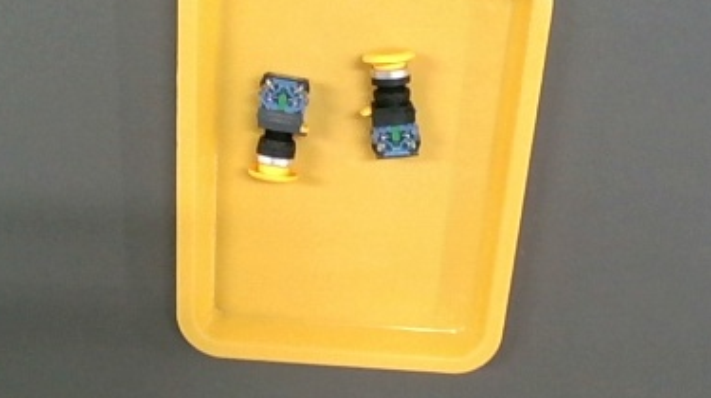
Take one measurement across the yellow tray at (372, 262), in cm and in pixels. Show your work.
True span ≈ 26.4 cm
Edges: (179, 136), (528, 163)
Span in the image = √((528 - 179)² + (163 - 136)²) = 350 px
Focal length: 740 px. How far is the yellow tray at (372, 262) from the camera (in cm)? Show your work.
Depth = focal length · true span / span in the image = 740 · 26.4 / 350 = 55.8 cm
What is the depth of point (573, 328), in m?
0.64
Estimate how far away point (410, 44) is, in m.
0.56
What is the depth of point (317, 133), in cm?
57.5
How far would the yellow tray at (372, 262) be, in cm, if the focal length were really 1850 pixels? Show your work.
Depth = focal length · true span / span in the image = 1850 · 26.4 / 350 = 139.5 cm
